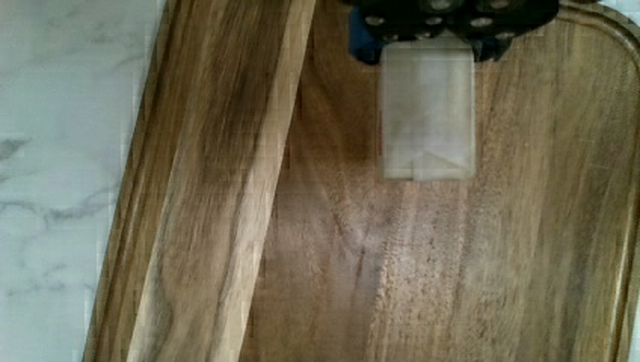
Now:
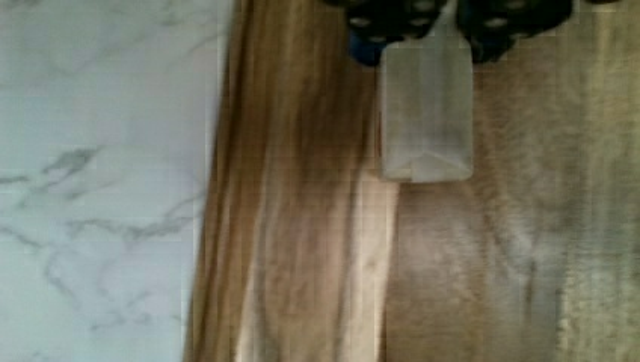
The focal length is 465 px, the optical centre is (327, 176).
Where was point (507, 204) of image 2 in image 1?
[350, 206]
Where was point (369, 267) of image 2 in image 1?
[248, 249]
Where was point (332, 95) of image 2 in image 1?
[229, 117]
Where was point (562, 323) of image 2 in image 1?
[379, 291]
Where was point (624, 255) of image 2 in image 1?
[422, 246]
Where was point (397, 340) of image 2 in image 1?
[265, 303]
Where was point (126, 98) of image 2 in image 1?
[53, 101]
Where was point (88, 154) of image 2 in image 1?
[16, 144]
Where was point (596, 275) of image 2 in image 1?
[404, 258]
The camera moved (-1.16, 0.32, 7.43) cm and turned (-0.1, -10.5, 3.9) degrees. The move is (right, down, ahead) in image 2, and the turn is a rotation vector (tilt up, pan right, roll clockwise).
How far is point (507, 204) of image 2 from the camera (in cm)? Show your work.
In image 1: (350, 206)
Lens distortion: small
With the camera's turn undone = (350, 206) rotated by (0.1, 10.5, -3.9) degrees = (439, 201)
Disparity in x = 439 - 507 = -68 px
Pixels from centre = 439 - 327 = 112 px
Depth = (focal length * move right - pixels from centre * move ahead) / disparity = (465 * (-1.16) - 112 * 7.43) / (-68) = (-539.4 - 832.16) / (-68) = -1371.56 / (-68) = 20.2 cm
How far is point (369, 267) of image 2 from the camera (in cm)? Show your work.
In image 1: (248, 249)
Lens distortion: small
With the camera's turn undone = (248, 249) rotated by (0.1, 10.5, -3.9) degrees = (339, 249)
Disparity in x = 339 - 369 = -30 px
Pixels from centre = 339 - 327 = 12 px
Depth = (focal length * move right - pixels from centre * move ahead) / disparity = (465 * (-1.16) - 12 * 7.43) / (-30) = (-539.4 - 89.16) / (-30) = -628.56 / (-30) = 21.0 cm
